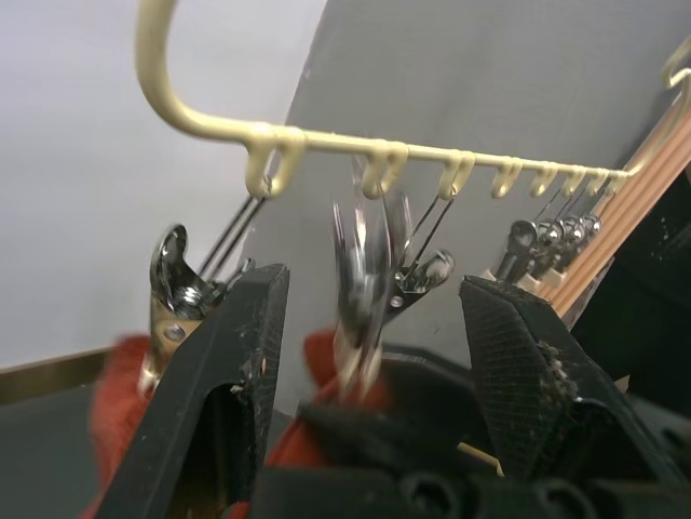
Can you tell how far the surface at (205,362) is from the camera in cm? 6.8 cm.
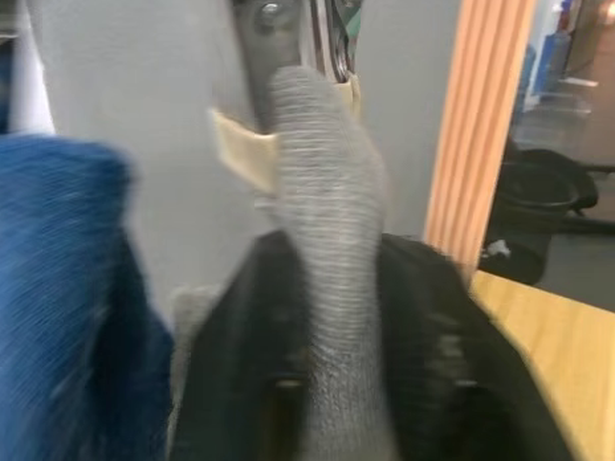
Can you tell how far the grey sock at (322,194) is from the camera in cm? 8.6 cm.
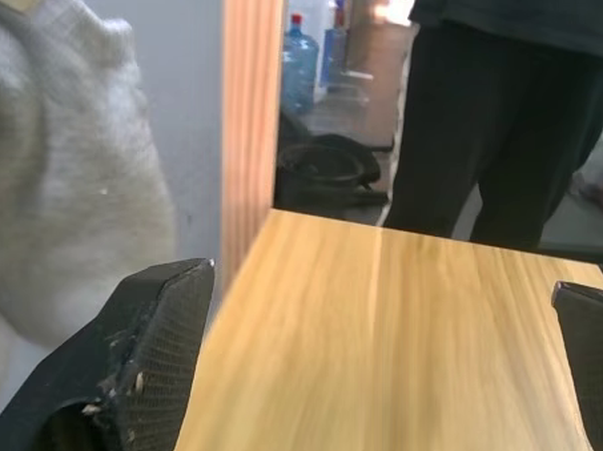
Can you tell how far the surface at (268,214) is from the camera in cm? 54.4 cm.
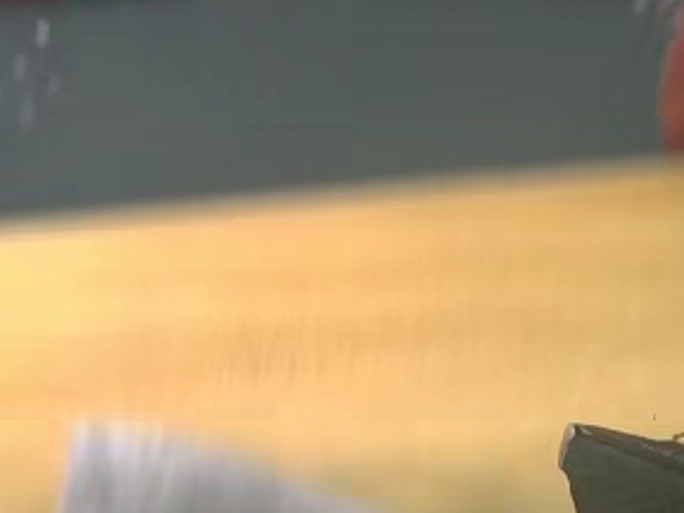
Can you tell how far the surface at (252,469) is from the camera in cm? 14.2 cm.
